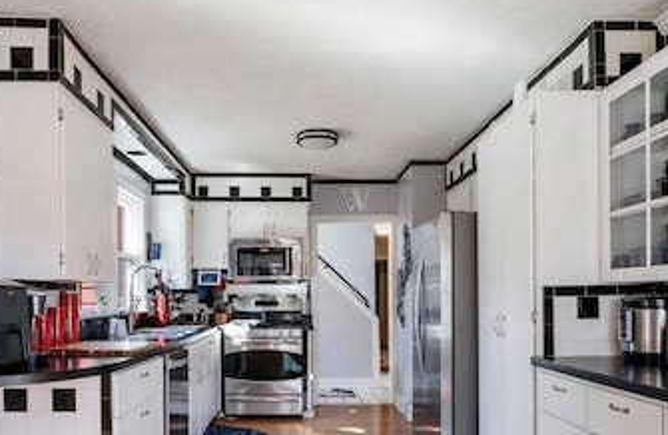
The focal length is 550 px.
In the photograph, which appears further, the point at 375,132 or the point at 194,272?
the point at 194,272

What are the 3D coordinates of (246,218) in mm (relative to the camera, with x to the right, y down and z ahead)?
(-917, 37, 5716)

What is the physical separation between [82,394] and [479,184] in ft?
8.11

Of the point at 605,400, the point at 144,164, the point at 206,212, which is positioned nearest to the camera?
the point at 605,400

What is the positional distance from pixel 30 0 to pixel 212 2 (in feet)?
2.64

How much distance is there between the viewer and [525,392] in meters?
2.70

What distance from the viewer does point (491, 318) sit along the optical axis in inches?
123

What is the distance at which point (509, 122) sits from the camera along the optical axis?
3028 millimetres

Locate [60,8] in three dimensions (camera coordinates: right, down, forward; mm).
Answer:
(-1244, -925, 2598)

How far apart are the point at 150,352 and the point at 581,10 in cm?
263

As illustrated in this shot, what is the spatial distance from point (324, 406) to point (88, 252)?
3.55 m

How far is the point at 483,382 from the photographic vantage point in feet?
10.6

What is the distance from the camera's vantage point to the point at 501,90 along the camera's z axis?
3750mm

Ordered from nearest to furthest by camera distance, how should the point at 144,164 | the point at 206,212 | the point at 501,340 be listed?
1. the point at 501,340
2. the point at 144,164
3. the point at 206,212

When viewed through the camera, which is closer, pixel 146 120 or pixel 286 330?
pixel 146 120

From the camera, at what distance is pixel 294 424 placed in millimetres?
4894

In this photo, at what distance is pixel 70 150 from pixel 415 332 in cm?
263

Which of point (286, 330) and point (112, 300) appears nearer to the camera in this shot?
point (112, 300)

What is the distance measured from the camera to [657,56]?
2435mm

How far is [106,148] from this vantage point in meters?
3.25

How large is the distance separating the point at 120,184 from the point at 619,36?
3612mm

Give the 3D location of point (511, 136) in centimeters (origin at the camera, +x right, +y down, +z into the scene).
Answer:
(90, -39, 299)

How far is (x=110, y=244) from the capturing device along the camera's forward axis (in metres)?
3.26
